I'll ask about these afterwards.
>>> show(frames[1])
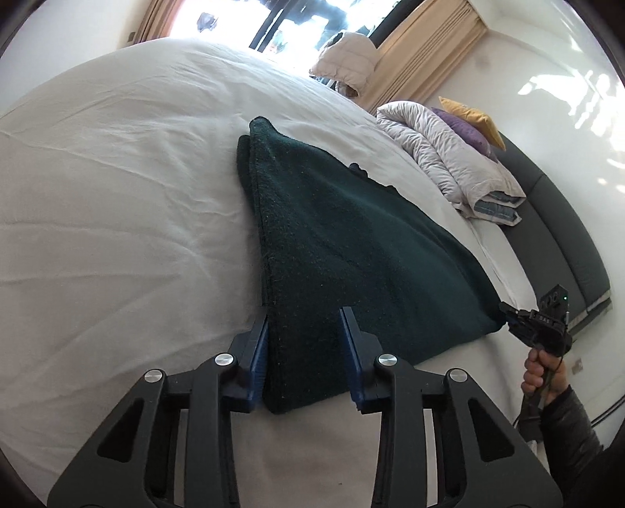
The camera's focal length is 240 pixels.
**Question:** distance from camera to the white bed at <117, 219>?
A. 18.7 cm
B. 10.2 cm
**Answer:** B

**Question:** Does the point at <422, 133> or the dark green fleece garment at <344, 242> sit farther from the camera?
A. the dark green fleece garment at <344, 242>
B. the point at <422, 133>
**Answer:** B

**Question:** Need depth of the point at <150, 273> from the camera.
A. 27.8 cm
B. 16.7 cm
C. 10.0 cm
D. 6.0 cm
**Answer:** C

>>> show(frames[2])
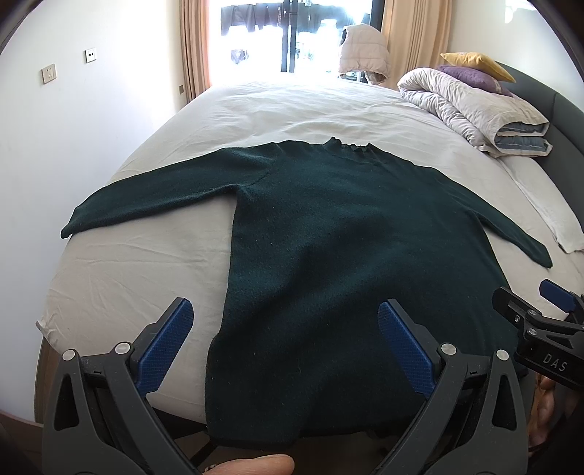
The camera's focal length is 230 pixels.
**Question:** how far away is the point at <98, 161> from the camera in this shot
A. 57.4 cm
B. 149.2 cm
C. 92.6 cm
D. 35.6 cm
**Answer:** C

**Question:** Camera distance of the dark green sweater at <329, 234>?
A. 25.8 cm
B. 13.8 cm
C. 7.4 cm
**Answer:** A

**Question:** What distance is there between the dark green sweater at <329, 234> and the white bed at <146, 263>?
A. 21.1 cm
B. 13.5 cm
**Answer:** A

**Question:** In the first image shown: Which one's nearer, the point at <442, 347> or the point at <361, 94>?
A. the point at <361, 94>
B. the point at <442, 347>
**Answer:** B

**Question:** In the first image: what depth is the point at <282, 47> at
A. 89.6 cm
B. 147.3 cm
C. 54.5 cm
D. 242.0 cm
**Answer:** D

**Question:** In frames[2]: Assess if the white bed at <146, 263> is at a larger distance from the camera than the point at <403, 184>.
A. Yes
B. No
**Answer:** B

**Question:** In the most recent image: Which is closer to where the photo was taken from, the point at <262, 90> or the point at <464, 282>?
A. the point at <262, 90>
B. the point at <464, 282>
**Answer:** B

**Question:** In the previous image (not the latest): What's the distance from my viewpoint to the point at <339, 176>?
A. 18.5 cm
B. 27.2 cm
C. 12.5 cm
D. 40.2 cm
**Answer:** B

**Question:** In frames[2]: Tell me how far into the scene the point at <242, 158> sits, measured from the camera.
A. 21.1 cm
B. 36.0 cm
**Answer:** B

